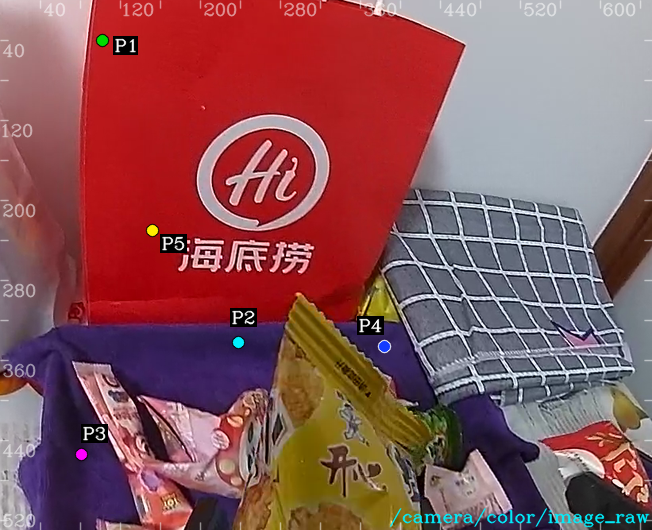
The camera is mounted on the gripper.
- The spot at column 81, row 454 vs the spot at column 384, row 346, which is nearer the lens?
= spot at column 81, row 454
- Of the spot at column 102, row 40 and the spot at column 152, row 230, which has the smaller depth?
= spot at column 102, row 40
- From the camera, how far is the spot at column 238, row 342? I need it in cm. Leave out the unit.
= 35.8
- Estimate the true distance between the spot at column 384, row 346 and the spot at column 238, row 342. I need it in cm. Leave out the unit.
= 12.5
